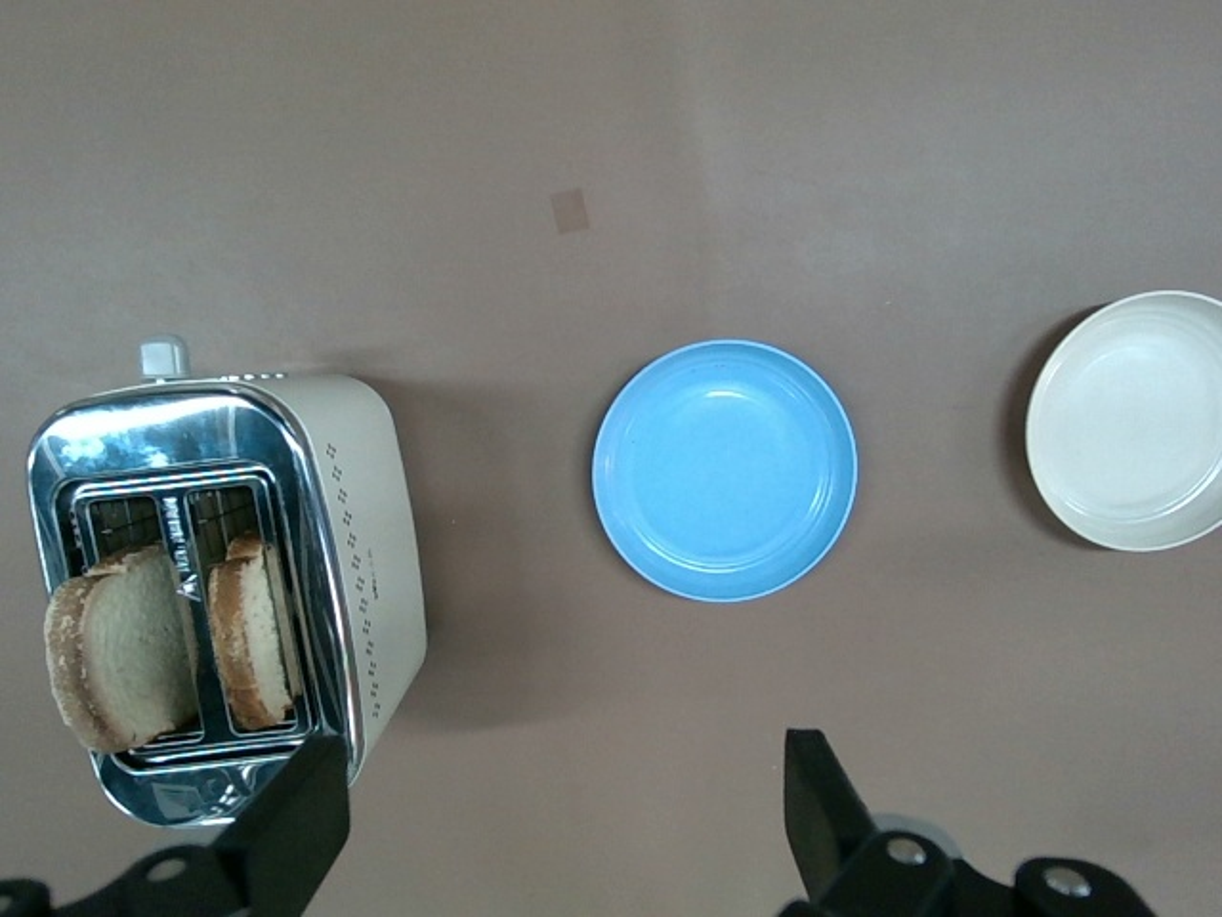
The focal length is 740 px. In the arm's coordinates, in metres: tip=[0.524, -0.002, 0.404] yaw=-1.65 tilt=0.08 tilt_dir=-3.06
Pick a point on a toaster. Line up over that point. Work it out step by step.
Toaster: pixel (373, 554)
Where the gripper would land: (596, 463)
Offset right in the picture: about -0.139 m
Offset up in the picture: about -0.038 m
Picture right, in the arm's axes = (cos(yaw), sin(yaw)) = (cos(-1.65), sin(-1.65)) = (-0.079, -0.997)
Picture up, in the arm's axes = (-sin(yaw), cos(yaw)) = (0.997, -0.079)
Move = offset right * picture right + offset up * picture up = -0.139 * (-0.079, -0.997) + (-0.038) * (0.997, -0.079) = (-0.027, 0.142) m
New position = tip + move = (0.524, -0.002) + (-0.027, 0.142) = (0.497, 0.140) m
Distance to move = sqrt((-0.027)^2 + 0.142^2) = 0.145 m
Lined up to begin with (within 0.02 m)? 0.145 >= 0.02, so no
